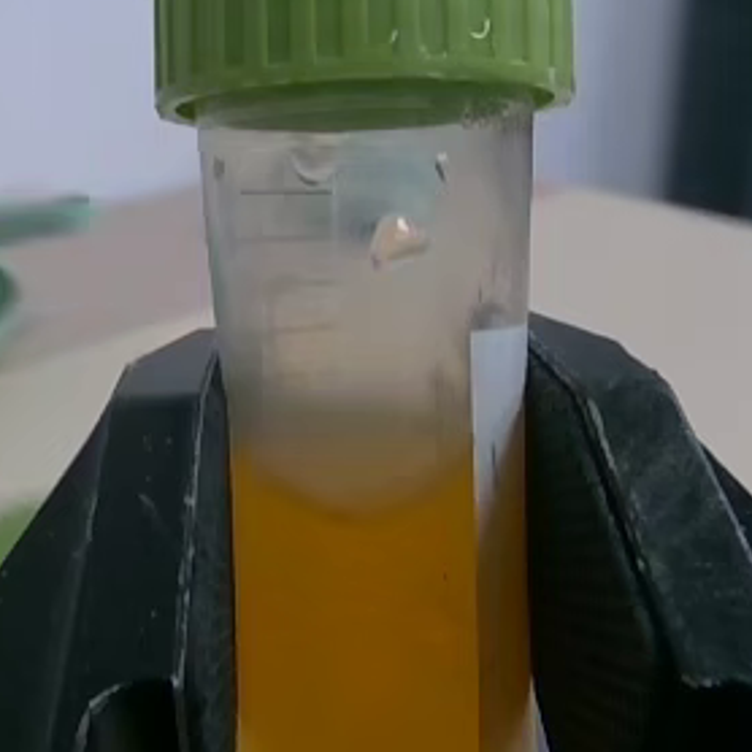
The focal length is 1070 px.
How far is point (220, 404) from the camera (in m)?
0.086
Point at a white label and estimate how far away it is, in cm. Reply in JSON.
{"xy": [499, 347], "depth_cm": 8.0}
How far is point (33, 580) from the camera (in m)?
0.065
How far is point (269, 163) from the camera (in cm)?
8.1
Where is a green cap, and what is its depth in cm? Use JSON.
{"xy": [361, 1], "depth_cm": 7.2}
